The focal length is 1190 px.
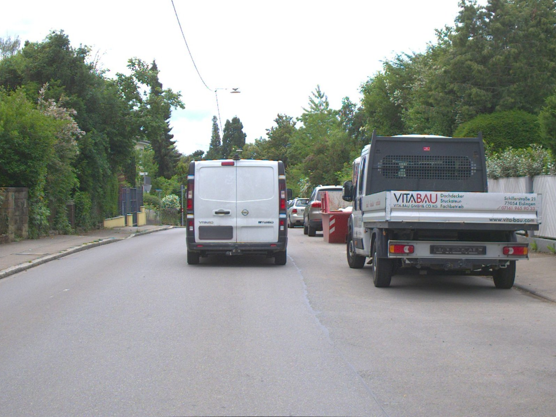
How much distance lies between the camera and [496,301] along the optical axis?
1524 centimetres

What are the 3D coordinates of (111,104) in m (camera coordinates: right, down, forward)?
(-6.40, -3.99, 45.65)

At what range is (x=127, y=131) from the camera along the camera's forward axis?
48.0 m

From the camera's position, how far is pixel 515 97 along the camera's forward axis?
32.3 m

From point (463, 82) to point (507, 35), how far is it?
5.85 feet

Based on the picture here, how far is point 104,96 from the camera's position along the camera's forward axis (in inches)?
1778

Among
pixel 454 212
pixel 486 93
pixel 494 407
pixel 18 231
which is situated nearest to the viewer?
pixel 494 407

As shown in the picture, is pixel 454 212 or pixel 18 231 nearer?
pixel 454 212

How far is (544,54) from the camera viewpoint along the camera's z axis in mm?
33822

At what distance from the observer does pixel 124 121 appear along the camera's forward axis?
4770 centimetres

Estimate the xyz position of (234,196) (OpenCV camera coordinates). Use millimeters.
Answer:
(-766, -212, 20812)

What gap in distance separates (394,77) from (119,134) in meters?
10.6

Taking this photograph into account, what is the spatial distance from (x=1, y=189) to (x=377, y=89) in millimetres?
18615

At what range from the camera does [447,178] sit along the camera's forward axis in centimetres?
1924

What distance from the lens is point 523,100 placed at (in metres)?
32.5

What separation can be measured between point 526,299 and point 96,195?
29.3m

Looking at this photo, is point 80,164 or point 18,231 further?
point 80,164

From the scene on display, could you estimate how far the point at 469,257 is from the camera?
16.2m

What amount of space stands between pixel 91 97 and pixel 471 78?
1534 cm

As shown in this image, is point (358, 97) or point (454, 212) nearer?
point (454, 212)

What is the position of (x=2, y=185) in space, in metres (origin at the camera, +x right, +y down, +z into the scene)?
(-6.95, -0.59, 29.96)

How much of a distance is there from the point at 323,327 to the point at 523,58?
2252 centimetres

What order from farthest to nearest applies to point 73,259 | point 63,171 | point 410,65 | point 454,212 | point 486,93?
1. point 410,65
2. point 63,171
3. point 486,93
4. point 73,259
5. point 454,212
